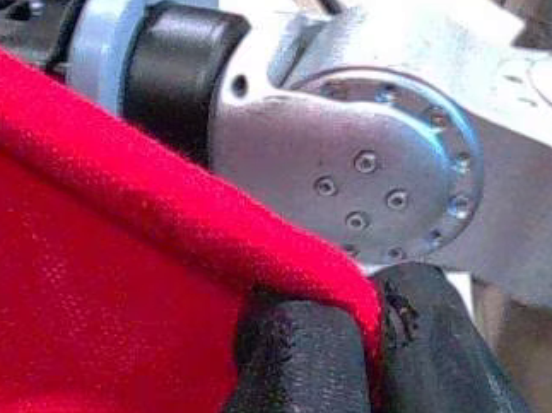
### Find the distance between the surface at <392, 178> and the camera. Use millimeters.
161 millimetres

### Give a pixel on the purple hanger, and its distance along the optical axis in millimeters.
Purple hanger not found

